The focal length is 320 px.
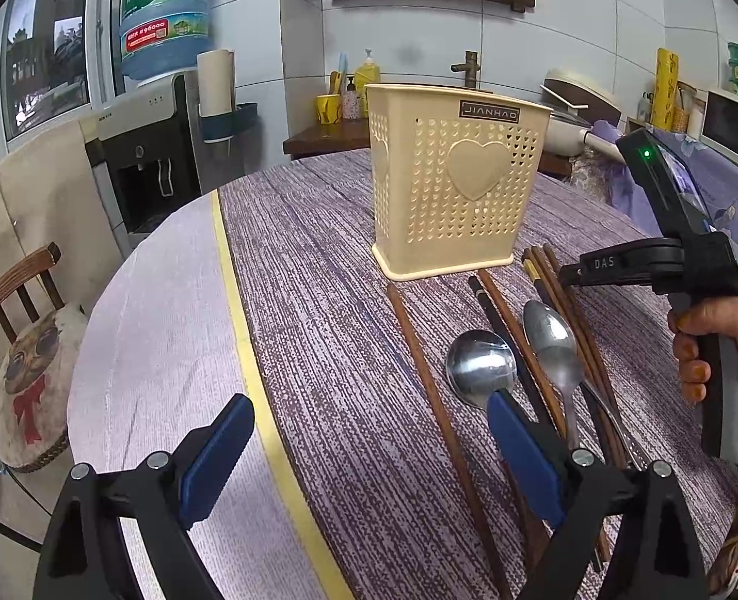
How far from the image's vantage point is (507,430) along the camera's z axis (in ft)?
0.30

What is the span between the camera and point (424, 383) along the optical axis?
0.598ft

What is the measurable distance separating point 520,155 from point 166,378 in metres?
0.31

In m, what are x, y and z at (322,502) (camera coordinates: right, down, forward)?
(-0.023, 0.097, 0.129)

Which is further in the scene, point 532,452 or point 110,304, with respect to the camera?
point 110,304

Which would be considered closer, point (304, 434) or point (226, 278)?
point (304, 434)

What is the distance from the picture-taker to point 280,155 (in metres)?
0.84

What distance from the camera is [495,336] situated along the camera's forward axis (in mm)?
184

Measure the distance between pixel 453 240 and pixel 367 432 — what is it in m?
0.17

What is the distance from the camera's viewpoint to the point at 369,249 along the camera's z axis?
11.81 inches

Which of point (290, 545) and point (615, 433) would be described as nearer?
point (290, 545)

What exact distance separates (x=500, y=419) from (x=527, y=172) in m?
0.21

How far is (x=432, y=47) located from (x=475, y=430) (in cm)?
123.3

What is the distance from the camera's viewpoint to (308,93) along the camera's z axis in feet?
2.84

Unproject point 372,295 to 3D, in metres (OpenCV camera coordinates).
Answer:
(0.003, -0.003, 0.247)

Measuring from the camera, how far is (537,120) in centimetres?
19.0

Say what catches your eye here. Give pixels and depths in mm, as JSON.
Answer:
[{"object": "round worktop", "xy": [317, 280], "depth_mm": 264}, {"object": "cream perforated utensil holder", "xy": [454, 186], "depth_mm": 219}]

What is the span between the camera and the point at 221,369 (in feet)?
0.62
